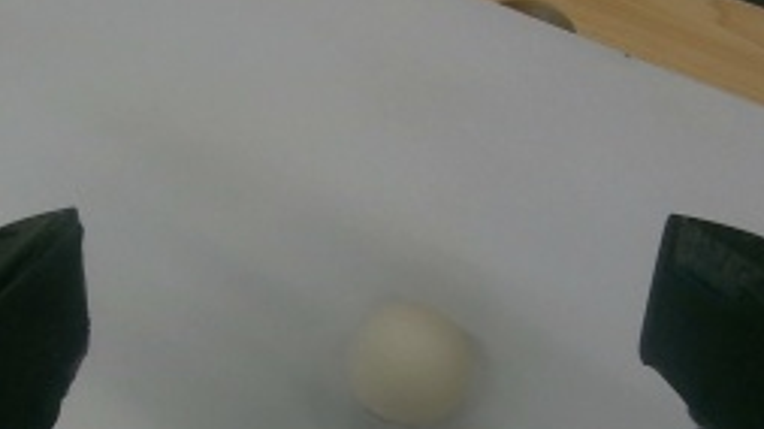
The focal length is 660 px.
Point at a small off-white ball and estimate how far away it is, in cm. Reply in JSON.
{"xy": [409, 361], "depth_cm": 19.5}
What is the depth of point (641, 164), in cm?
27.6
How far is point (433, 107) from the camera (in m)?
0.291
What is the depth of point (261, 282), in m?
0.247
